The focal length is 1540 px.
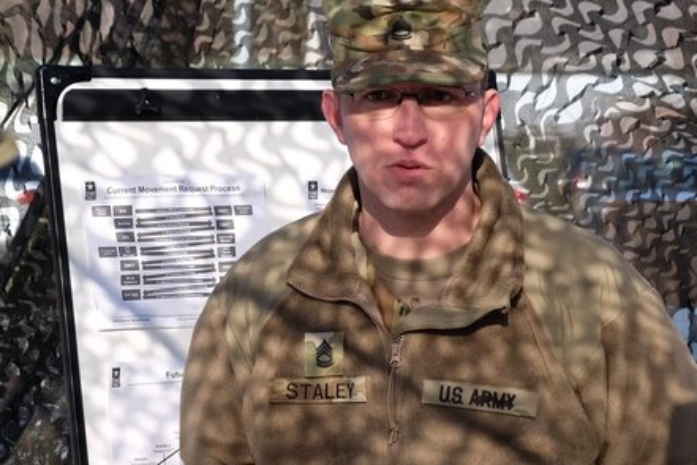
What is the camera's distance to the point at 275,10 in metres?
3.51

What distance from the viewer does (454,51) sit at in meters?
2.56

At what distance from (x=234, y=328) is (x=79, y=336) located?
62 cm

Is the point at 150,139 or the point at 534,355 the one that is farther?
the point at 150,139

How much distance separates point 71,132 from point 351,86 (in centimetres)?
82

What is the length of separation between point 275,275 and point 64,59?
3.38ft

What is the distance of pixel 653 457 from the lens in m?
2.39

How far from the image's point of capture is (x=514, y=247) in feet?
8.04

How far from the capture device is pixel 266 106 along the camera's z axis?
3.25 m

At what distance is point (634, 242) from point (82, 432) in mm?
1406

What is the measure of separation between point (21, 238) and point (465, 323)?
135 centimetres

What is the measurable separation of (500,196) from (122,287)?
92cm

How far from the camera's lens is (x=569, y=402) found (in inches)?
92.3

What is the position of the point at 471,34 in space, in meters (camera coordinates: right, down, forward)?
(0.21, -0.33, 2.62)

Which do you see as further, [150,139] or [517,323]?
[150,139]

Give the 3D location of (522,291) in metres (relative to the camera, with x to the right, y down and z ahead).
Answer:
(0.27, 0.09, 2.41)

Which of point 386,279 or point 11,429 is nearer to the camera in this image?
point 386,279

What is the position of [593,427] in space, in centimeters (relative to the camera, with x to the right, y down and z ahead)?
(38, 30, 235)

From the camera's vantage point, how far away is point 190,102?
319 centimetres

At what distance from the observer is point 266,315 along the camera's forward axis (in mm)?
2486

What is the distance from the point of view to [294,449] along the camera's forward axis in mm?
2362
